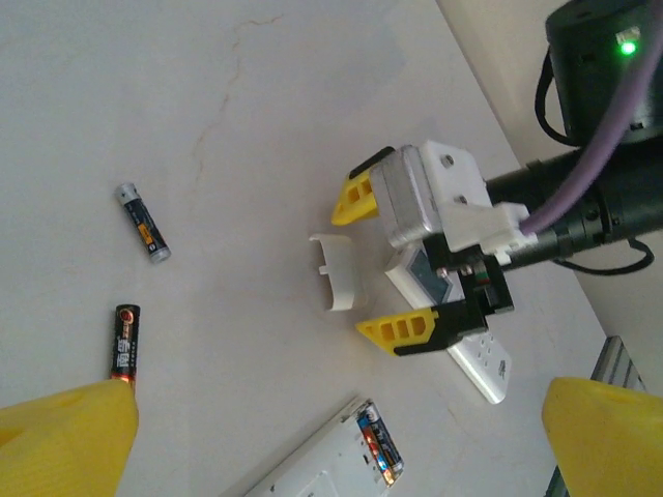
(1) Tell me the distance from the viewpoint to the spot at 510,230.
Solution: 0.164 m
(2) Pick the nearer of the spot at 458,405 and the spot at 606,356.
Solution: the spot at 458,405
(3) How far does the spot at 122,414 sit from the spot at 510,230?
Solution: 0.147 m
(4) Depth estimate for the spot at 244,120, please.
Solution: 0.285 m
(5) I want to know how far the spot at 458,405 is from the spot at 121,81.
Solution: 0.326 m
